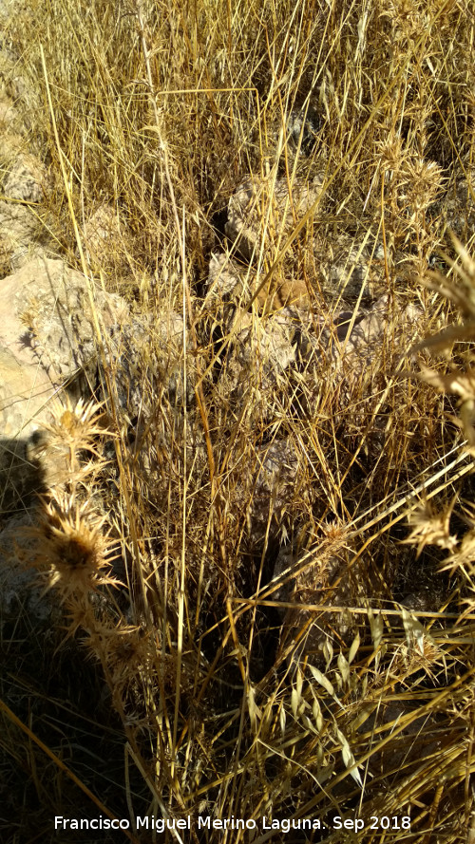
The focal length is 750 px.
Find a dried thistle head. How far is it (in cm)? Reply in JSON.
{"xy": [71, 549], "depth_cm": 29.5}
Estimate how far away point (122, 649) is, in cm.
36.9
